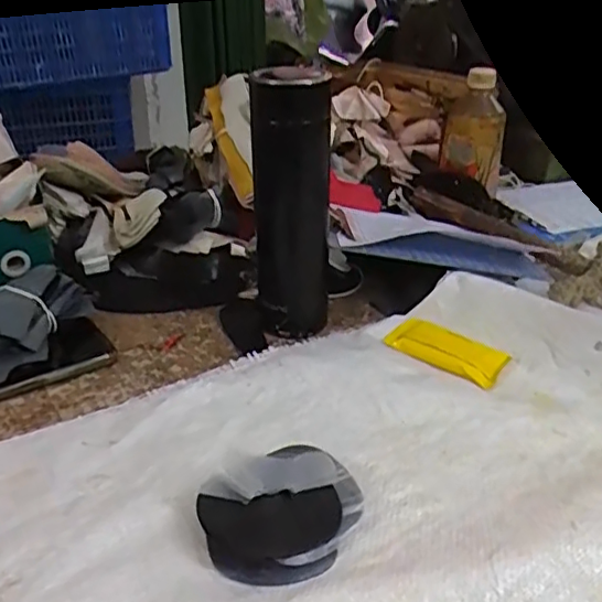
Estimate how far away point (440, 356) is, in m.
0.545
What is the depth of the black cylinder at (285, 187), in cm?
55.5
